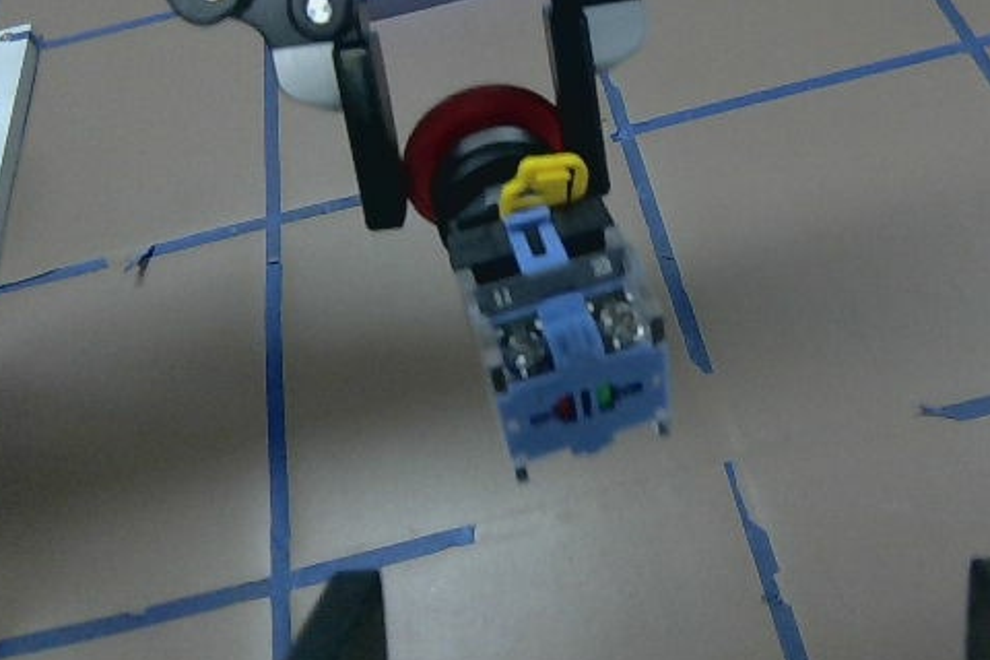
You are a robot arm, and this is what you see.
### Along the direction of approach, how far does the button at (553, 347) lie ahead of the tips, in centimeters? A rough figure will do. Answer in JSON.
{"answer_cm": 2}

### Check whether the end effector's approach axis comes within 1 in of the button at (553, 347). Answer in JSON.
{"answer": false}

